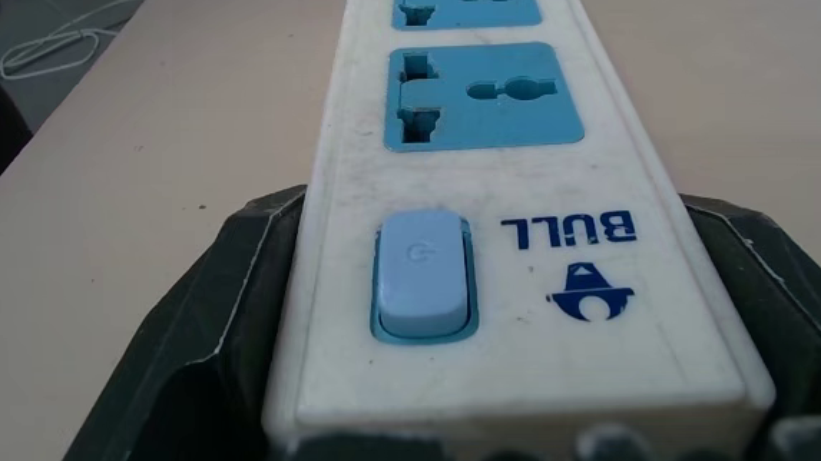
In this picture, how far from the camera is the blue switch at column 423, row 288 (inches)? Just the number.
2.6

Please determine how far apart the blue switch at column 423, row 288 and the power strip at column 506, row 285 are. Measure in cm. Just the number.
1.1

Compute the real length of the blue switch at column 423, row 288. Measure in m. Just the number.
0.016

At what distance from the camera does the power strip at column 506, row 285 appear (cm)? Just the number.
7.1

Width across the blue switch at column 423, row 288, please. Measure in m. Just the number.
0.011

